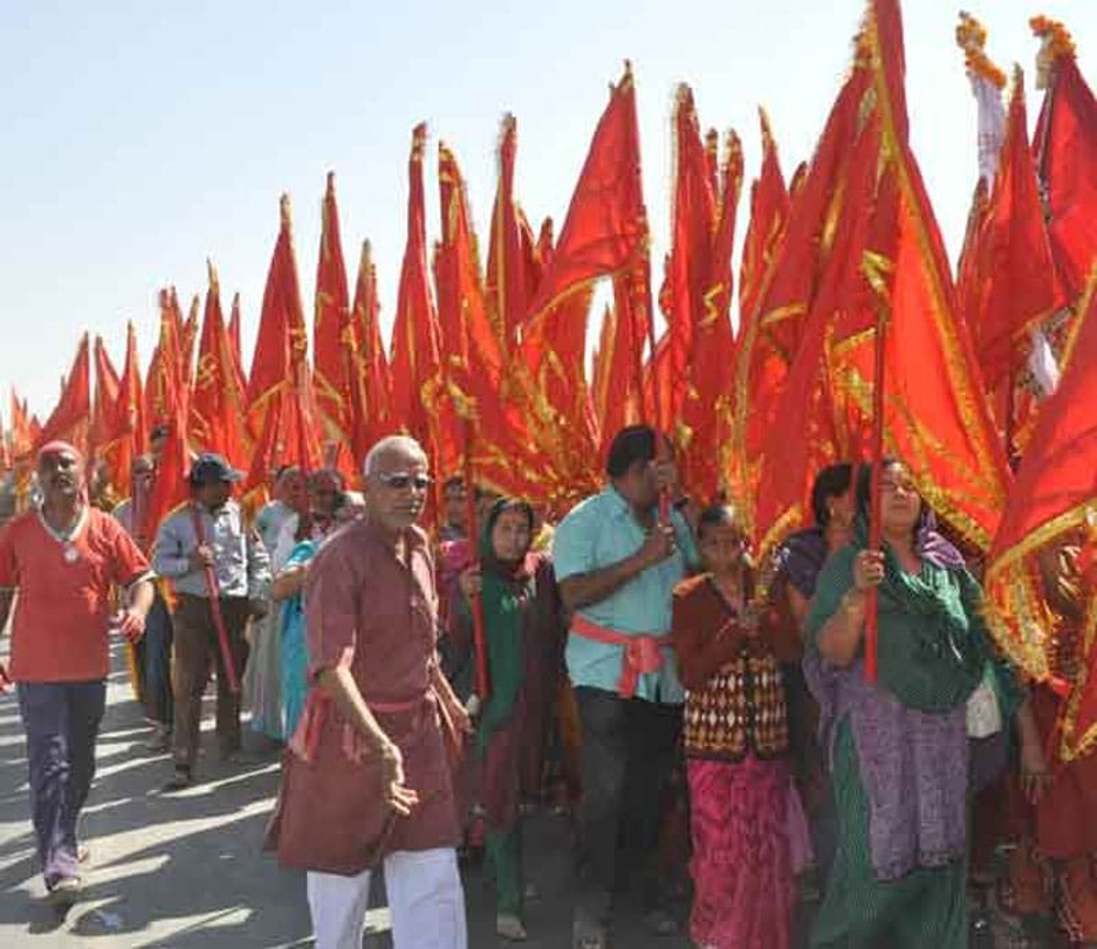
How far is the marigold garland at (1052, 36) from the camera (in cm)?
530.1
